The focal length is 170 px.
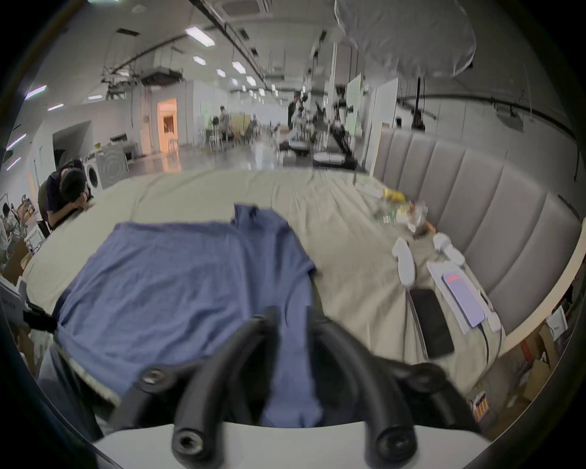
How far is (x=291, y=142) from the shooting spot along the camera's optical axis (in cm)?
364.2

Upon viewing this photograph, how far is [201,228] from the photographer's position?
42.7 centimetres

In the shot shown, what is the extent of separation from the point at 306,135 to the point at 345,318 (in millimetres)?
4238

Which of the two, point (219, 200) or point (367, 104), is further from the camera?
point (367, 104)

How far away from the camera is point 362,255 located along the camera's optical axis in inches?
15.55

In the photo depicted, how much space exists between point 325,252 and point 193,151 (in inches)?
243.43

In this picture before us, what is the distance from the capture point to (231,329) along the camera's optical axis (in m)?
0.231

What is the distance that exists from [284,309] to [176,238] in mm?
339

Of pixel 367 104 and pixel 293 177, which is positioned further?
pixel 367 104

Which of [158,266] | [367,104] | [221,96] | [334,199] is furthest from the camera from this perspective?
[221,96]

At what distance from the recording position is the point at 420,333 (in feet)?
0.723

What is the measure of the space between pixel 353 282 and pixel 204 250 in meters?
0.334

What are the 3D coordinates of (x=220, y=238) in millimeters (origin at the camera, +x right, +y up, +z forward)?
(-182, -9, 409)

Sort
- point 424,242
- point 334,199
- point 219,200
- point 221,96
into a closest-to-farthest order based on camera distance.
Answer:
point 424,242 < point 219,200 < point 334,199 < point 221,96

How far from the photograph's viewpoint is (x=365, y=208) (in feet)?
1.970

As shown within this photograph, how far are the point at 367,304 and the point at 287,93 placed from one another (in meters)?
7.404

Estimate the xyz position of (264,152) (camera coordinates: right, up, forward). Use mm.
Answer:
(-789, 2225, 4332)

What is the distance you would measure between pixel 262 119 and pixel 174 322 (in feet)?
23.651

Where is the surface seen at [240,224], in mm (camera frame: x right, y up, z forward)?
(-135, 26, 436)

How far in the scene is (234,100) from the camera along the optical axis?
5.162m

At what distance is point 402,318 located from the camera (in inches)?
9.91

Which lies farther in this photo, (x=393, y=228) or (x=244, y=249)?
(x=393, y=228)

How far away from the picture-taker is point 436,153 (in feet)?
1.522
